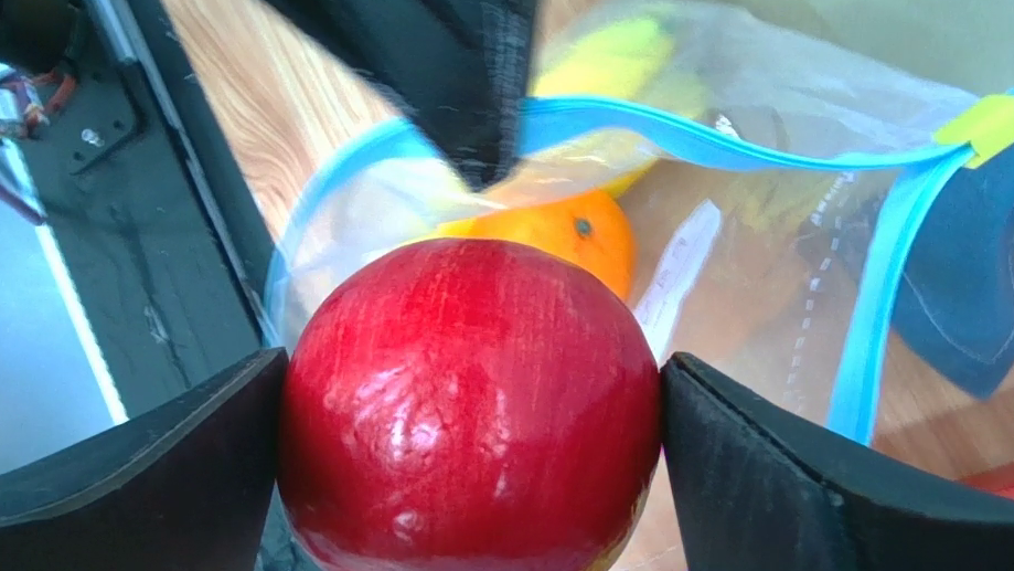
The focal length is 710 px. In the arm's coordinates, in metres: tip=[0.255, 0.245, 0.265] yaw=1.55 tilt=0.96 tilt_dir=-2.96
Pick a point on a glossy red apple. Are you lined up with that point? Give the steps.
Glossy red apple: at (469, 430)
Where the gripper would land, going straight down: (466, 367)
Error right in the image ≈ 0.012 m
Error up in the image ≈ -0.006 m
Image right, in the arm's axes = (cos(yaw), sin(yaw)) = (cos(1.55), sin(1.55)) = (0.021, 1.000)
Image up, in the arm's axes = (-sin(yaw), cos(yaw)) = (-1.000, 0.021)
Move = error right · image right + error up · image up = 0.012 · (0.021, 1.000) + (-0.006) · (-1.000, 0.021) = (0.006, 0.012) m
Target = tip + move = (0.255, 0.245) + (0.006, 0.012) = (0.261, 0.257) m
Length of the move = √(0.006² + 0.012²) = 0.013 m
Lined up (within 0.02 m)? 0.013 < 0.02, so yes
